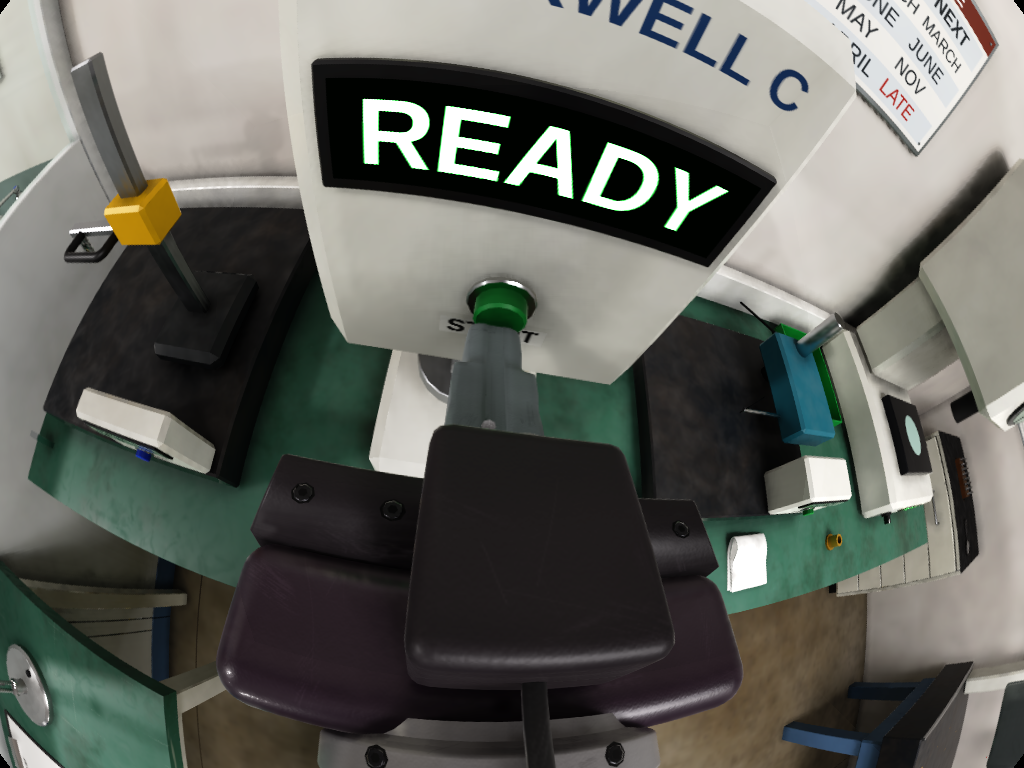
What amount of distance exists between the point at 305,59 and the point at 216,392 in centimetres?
50.4

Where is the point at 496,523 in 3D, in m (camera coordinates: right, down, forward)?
(-0.002, 0.017, 0.044)

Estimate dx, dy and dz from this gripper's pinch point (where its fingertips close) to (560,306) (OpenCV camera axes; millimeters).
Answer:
(30, -20, 1)

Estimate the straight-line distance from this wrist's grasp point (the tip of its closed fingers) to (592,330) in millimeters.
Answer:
50

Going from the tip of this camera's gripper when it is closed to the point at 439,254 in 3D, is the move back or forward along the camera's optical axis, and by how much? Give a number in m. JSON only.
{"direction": "back", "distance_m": 0.022}

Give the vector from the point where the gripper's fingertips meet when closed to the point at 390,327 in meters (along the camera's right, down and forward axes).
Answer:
(-0.050, -0.015, 0.021)

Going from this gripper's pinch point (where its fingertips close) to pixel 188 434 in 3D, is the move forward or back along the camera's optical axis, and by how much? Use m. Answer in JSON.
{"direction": "forward", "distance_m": 0.159}

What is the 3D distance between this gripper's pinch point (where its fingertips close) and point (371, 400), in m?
0.429

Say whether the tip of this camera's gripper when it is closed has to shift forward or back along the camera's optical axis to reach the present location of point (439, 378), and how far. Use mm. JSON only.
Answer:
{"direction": "forward", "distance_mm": 231}

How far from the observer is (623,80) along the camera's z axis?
7.3cm

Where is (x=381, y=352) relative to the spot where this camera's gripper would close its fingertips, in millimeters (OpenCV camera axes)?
(-196, -37, 417)

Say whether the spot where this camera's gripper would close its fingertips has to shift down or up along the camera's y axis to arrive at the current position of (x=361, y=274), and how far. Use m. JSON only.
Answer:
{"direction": "up", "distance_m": 0.033}

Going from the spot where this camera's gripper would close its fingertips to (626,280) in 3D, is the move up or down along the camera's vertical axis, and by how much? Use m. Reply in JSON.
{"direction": "up", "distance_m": 0.028}

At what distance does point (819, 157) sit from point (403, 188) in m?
0.800

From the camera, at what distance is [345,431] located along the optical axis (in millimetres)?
507

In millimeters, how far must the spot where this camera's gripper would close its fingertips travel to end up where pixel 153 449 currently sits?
389

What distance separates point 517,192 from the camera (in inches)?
4.15

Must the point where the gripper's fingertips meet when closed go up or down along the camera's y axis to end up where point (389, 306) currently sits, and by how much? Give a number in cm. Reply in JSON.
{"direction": "up", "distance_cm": 2.3}

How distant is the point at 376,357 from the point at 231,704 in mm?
1457

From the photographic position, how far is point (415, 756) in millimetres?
30
